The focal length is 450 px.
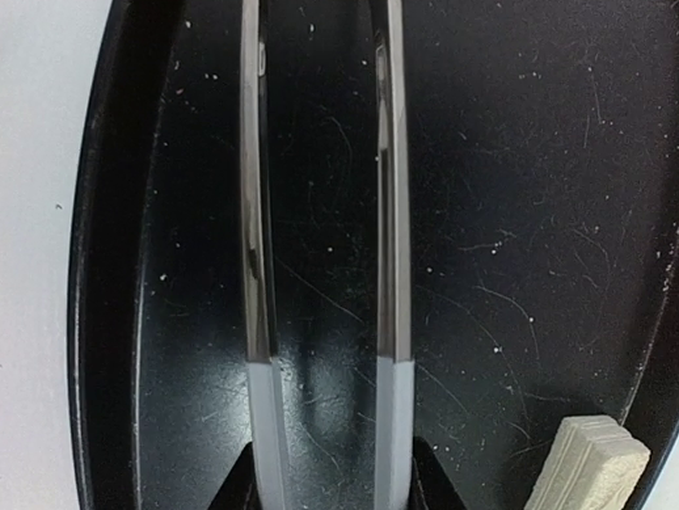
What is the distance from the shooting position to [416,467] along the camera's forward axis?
0.271 ft

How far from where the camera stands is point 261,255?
5.60 inches

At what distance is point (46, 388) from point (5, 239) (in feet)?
0.194

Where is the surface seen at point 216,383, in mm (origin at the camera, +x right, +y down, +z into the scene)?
(-42, 45, 149)

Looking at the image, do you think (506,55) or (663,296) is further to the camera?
(663,296)

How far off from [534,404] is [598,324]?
42 millimetres

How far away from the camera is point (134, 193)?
12.9cm

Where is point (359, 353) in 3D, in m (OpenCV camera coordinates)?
(0.007, 0.034, 0.152)

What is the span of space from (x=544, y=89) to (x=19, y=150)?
7.42 inches

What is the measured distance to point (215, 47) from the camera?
5.06 inches

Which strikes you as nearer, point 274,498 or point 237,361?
point 274,498

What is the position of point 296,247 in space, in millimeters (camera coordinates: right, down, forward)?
(-14, -2, 143)

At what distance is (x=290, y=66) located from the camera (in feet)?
0.434

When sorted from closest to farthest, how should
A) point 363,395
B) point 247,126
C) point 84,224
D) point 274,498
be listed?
point 274,498, point 84,224, point 247,126, point 363,395

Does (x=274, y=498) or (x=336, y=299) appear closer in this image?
(x=274, y=498)

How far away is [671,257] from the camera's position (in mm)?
160

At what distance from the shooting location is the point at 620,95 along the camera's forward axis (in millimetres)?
145

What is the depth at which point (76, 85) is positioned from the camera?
12.7 centimetres

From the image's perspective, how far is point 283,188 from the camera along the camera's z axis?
0.139 meters

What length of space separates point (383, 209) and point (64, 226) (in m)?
0.109

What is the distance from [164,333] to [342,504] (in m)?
0.098

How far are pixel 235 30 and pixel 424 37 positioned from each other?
0.202ft

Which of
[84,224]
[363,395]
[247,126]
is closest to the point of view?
[84,224]
